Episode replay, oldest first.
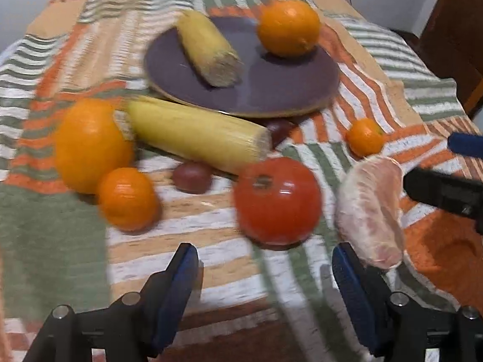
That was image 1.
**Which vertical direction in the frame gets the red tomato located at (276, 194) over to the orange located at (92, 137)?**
up

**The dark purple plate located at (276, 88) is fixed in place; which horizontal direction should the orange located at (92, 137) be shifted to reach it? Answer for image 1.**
right

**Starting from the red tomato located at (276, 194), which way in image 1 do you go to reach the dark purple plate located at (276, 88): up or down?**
up

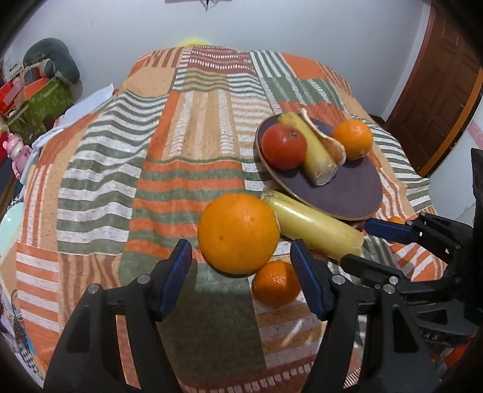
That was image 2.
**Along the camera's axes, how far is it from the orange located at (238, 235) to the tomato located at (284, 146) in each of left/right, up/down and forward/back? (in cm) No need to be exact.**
4 to the right, 8 up and 6 forward

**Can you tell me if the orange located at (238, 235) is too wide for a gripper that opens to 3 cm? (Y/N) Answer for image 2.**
Y

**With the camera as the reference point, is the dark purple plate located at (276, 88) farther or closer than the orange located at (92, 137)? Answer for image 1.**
farther

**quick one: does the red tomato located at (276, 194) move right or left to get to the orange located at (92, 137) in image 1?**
left

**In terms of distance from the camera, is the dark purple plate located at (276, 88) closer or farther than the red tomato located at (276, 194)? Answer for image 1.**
farther

